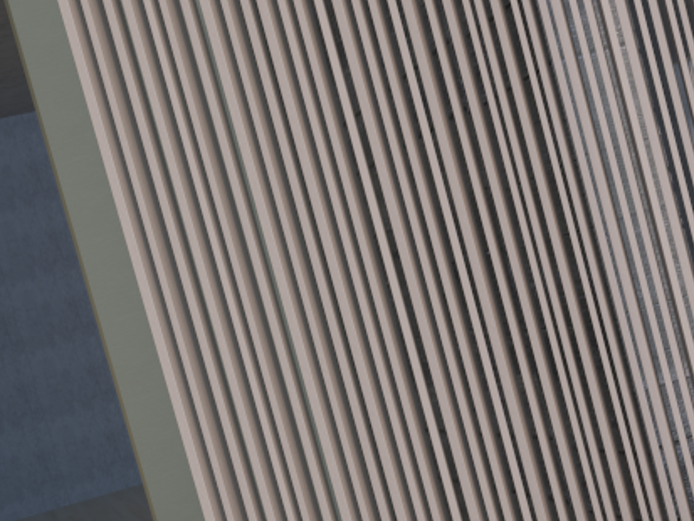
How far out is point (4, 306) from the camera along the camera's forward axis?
10.9 meters

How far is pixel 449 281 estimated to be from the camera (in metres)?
2.47

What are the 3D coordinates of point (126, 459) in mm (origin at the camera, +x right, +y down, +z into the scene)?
(-1593, 1454, 11010)

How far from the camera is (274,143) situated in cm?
247

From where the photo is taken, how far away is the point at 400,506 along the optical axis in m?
2.42

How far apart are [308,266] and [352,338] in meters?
0.14

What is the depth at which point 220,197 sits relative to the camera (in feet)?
7.89

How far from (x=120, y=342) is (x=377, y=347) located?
3.54m

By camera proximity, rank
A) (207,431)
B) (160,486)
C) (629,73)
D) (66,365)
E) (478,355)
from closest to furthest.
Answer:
1. (207,431)
2. (629,73)
3. (478,355)
4. (160,486)
5. (66,365)

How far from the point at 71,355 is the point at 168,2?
346 inches

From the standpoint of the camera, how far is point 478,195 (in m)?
2.50

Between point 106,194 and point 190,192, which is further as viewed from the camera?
point 106,194

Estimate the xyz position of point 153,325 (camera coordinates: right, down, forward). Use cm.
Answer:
(-30, 10, 236)

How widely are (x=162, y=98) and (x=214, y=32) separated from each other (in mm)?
132

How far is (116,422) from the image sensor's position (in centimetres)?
1102

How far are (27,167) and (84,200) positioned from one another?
17.5ft

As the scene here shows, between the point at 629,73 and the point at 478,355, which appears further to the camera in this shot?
the point at 478,355

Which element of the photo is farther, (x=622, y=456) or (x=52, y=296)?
(x=52, y=296)

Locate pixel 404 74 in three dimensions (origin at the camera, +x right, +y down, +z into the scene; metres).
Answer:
(0.16, -0.50, 4.07)

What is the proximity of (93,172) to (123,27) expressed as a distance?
3528mm

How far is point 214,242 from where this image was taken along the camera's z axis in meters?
2.39

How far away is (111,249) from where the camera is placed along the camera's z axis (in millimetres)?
5878

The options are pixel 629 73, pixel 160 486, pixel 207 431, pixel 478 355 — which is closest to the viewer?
pixel 207 431
